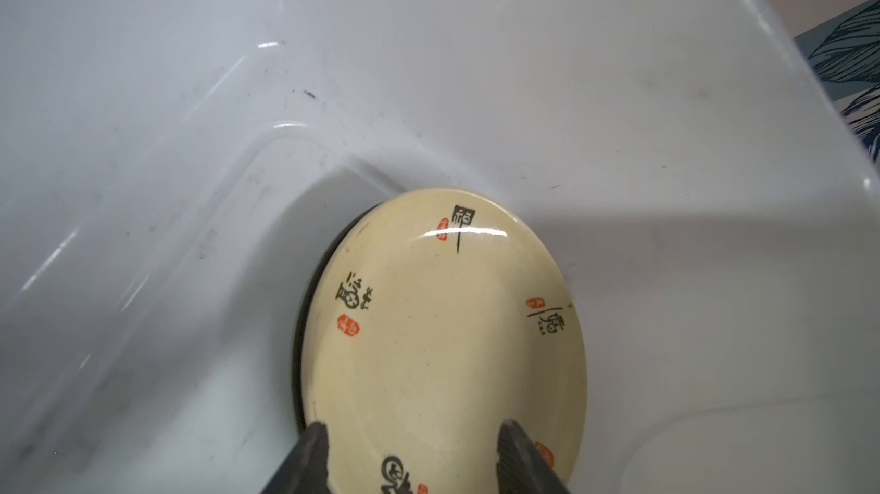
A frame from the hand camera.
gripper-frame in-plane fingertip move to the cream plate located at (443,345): right by 0.017 m, down by 0.036 m
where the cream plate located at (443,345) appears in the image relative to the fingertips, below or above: above
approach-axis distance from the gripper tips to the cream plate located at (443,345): 0.072 m
